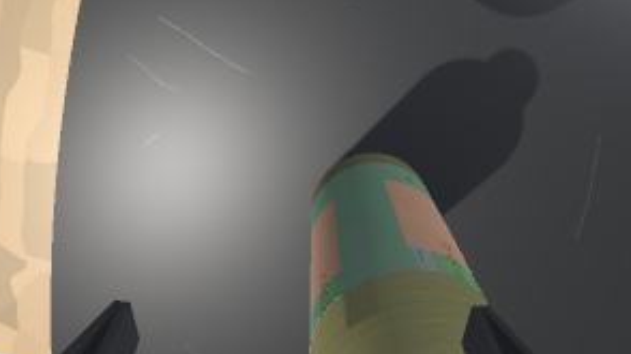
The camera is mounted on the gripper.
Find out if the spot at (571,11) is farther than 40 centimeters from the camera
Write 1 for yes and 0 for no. 0
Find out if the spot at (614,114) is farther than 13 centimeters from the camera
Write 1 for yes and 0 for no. 1
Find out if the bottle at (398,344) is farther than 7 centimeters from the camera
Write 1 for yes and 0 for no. 1
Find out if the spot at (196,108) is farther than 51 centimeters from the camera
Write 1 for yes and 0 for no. 0
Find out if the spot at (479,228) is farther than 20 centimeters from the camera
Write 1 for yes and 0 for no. 1
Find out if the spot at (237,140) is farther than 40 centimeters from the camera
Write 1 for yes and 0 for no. 0
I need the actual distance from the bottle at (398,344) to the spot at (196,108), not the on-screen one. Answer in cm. Close to 16.7 centimeters.
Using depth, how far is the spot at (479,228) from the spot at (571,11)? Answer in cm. Straight line: 12.9 centimeters.
